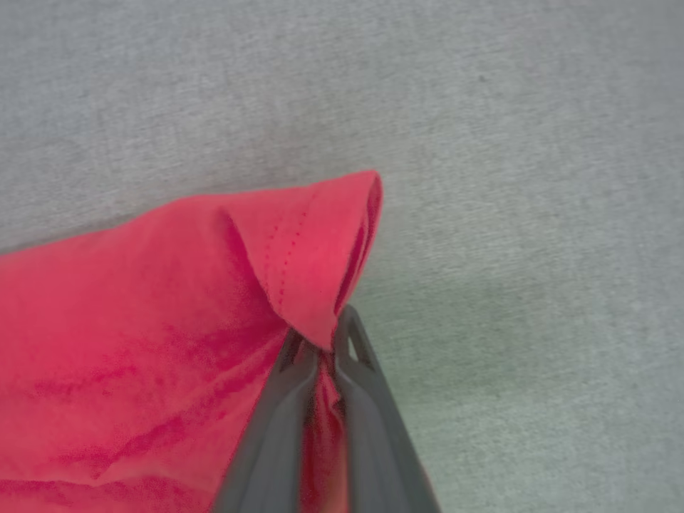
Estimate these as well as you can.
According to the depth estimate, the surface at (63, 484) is 129 millimetres from the camera.
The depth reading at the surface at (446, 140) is 167 millimetres.
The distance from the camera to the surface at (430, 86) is 171 millimetres.
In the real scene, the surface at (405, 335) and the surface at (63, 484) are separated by 152 millimetres, point to point.
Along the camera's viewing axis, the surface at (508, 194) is 164 millimetres out.
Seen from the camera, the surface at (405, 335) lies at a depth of 154 millimetres.
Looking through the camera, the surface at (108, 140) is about 160 millimetres away.
